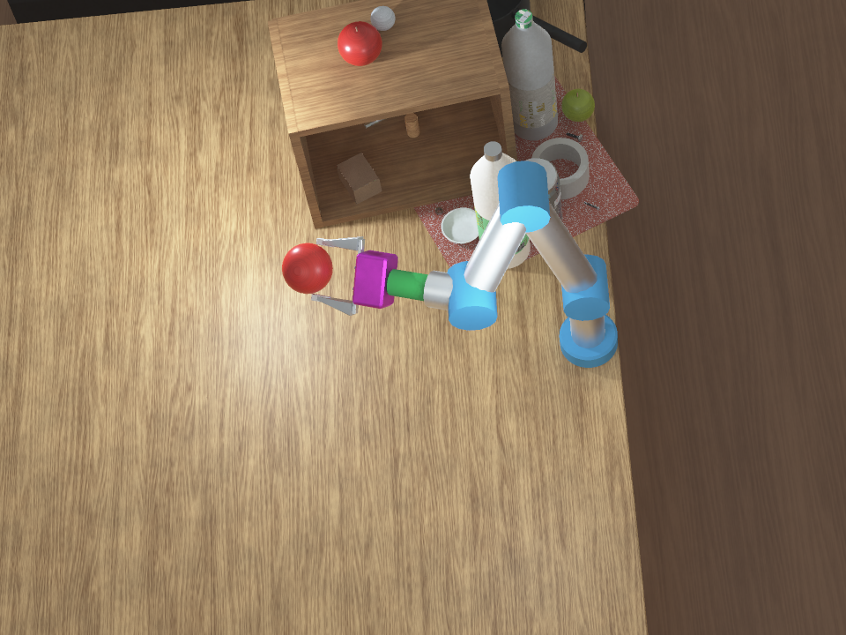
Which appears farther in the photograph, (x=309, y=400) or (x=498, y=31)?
(x=498, y=31)

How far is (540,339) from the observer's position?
3.640 metres

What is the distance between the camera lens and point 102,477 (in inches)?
141.47

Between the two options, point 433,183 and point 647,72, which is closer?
point 433,183

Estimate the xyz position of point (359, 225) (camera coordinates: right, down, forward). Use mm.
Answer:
(-116, -167, 3797)

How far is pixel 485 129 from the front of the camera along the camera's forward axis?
3852mm

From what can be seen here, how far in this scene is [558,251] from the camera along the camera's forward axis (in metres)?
3.311

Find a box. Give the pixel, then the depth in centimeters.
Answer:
(359, 178), 377.2 centimeters

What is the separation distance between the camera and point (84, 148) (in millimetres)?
3948

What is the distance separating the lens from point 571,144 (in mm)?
3777

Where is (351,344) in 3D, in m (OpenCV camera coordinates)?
(-0.126, 0.047, 3.674)

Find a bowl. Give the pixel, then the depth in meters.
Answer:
[460,226], 3.766 meters

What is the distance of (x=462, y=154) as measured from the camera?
3.829 metres

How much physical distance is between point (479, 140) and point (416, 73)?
30.2 cm

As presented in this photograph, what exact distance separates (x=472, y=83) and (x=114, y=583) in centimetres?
103.4

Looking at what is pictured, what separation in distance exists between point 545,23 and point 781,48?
3.491ft

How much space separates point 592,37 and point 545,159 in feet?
3.456

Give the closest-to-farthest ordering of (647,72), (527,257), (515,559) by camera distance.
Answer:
(515,559)
(527,257)
(647,72)

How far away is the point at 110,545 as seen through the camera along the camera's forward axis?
11.572 feet
